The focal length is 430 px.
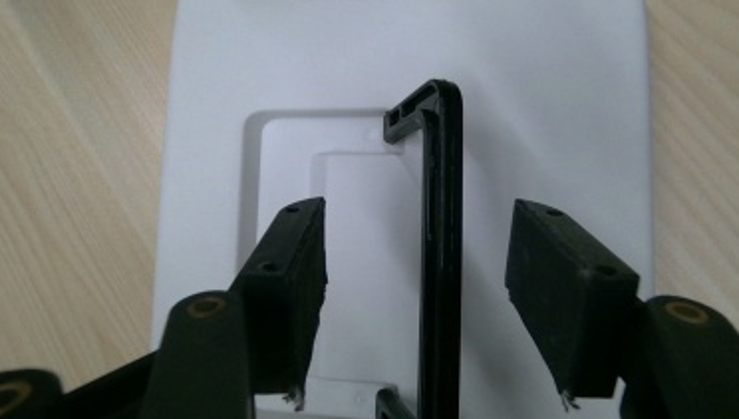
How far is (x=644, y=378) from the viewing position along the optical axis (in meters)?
0.063

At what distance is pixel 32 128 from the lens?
7.91 inches

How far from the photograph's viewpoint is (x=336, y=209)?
15.5 centimetres

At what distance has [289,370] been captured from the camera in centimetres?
7.6

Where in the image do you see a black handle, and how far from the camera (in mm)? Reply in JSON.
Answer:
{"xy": [442, 249], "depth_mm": 103}

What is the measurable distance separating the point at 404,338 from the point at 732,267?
129 millimetres

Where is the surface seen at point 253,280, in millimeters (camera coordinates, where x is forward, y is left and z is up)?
(72, 19, -12)

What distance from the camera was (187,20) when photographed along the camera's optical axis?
16.4cm

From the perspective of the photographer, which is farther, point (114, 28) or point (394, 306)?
point (114, 28)

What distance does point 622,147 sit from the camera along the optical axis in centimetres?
14.5

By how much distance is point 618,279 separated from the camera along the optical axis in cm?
6.8

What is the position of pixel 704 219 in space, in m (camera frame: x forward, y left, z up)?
(0.164, -0.129, -0.004)

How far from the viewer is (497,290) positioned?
0.147m

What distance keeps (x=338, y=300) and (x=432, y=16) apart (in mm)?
107

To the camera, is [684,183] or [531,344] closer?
[531,344]

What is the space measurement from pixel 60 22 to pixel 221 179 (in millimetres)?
126

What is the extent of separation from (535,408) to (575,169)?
0.081 m

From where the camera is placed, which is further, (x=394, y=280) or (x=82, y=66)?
(x=82, y=66)
